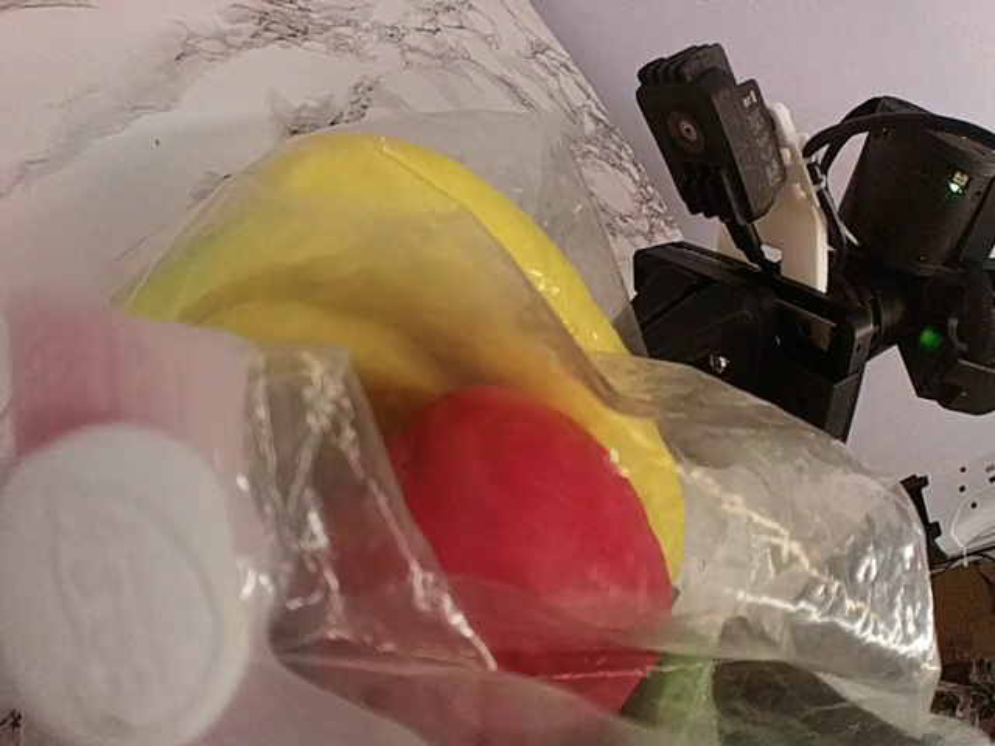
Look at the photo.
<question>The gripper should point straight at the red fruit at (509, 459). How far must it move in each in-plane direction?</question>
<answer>0.001 metres left / 0.041 metres up</answer>
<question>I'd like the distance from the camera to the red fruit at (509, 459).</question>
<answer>0.083 metres</answer>
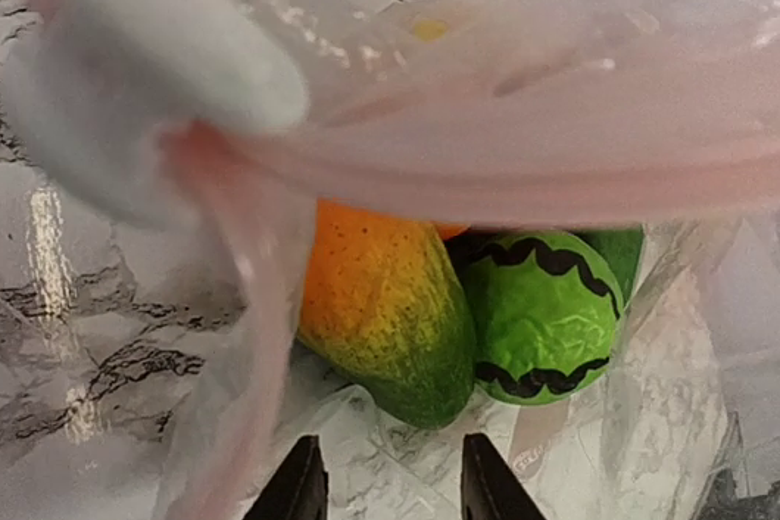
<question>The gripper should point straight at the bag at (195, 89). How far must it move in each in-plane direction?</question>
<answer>0.077 metres left / 0.050 metres up</answer>
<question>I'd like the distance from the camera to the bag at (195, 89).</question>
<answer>0.181 metres</answer>
